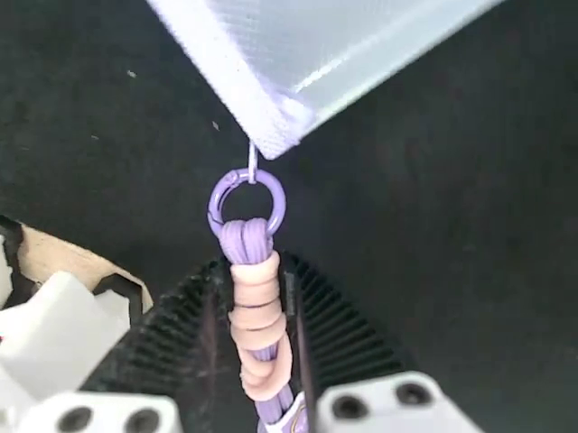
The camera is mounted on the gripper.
camera-to-surface at <432, 162> distance (millimeters): 156
farther target (the surface at <216, 133>, the surface at <232, 243>): surface at <216, 133>
the surface at <434, 291> depth value (millimeters): 179
the surface at <216, 133> → the surface at <432, 162> length (millimeters): 82
the surface at <42, 229> z-depth (millimeters): 165
